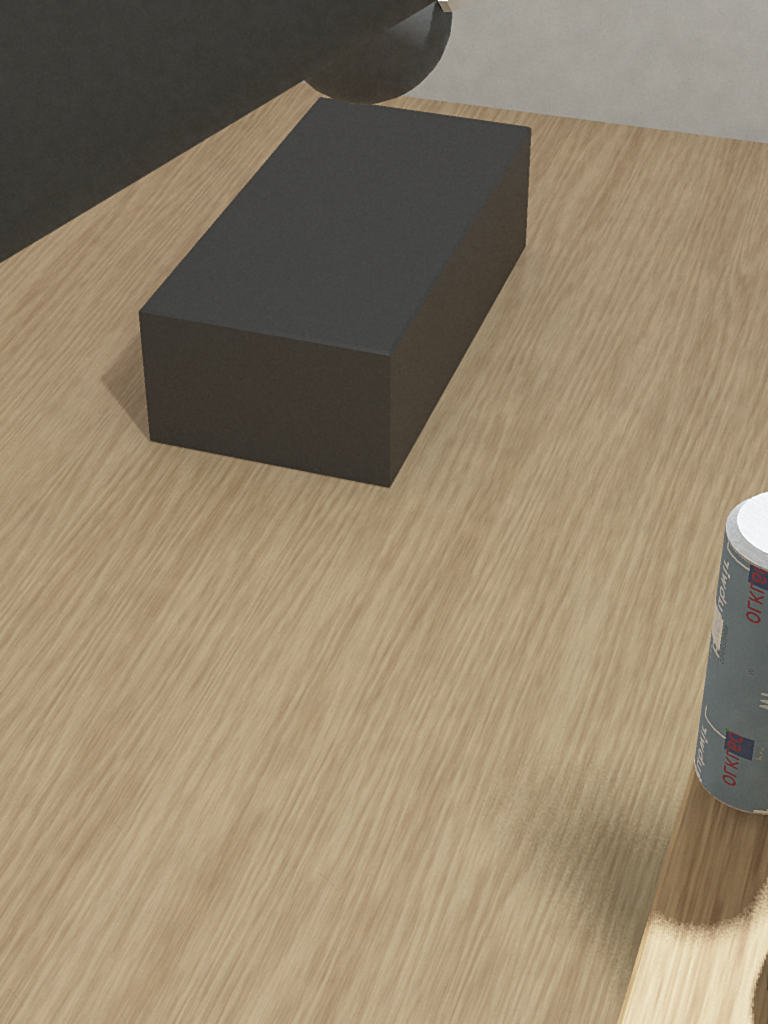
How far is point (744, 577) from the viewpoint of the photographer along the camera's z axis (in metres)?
0.733

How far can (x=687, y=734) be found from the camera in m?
2.176

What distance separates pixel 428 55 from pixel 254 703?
1.496m

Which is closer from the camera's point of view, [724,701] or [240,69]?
[240,69]

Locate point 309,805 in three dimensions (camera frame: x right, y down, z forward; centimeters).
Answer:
(-8.1, 31.8, 208.7)

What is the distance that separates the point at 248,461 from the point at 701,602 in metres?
0.646

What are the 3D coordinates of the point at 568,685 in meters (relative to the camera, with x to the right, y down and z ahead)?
(0.214, 0.202, 2.242)

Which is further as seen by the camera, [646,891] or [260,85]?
[646,891]

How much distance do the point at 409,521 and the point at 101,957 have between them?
0.785 m

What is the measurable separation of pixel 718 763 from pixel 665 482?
179.4 cm

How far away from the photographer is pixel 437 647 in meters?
2.296

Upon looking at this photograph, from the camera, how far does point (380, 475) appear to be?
100.06 inches

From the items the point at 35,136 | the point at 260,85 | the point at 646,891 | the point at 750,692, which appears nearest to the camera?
the point at 35,136

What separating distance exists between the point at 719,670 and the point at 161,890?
1.316m

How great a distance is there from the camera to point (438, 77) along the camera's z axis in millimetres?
3487

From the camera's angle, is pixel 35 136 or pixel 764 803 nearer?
pixel 35 136

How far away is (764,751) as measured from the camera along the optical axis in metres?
0.774

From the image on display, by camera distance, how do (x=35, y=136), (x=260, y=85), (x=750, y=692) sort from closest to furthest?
(x=35, y=136) < (x=260, y=85) < (x=750, y=692)

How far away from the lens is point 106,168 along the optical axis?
11.40 inches

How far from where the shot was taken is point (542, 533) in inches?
97.42

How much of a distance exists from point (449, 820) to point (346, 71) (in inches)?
54.67

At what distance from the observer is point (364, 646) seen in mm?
2297

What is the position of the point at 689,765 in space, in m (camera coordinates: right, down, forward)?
(0.338, 0.281, 2.136)
